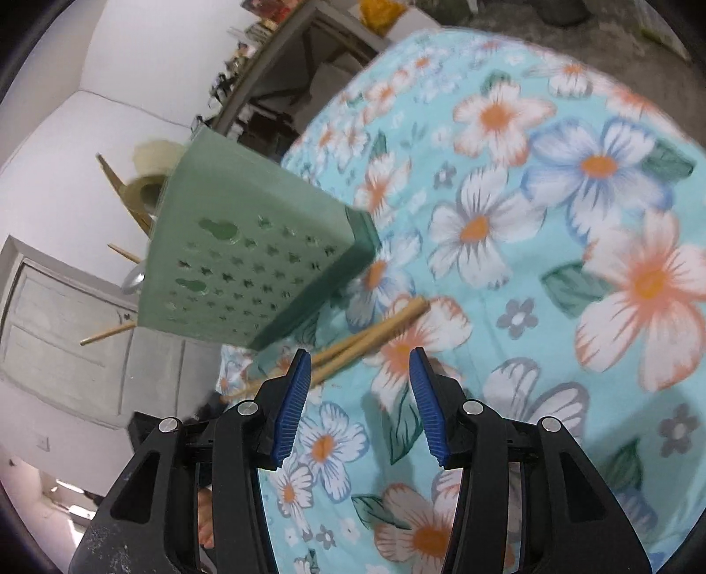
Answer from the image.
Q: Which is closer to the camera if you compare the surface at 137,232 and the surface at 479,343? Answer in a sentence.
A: Of the surface at 137,232 and the surface at 479,343, the shallower in depth is the surface at 479,343.
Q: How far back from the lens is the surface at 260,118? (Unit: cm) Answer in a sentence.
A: The surface at 260,118 has a depth from the camera of 165.1 centimetres.
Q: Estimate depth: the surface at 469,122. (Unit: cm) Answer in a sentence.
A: The surface at 469,122 appears at a camera distance of 13.3 centimetres.
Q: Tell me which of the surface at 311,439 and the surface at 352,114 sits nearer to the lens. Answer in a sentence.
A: Comparing how far the surface at 311,439 and the surface at 352,114 are from the camera, the nearer is the surface at 311,439.
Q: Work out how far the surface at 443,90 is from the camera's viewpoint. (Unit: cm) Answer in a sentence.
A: In camera coordinates, the surface at 443,90 has a depth of 15.8 centimetres.
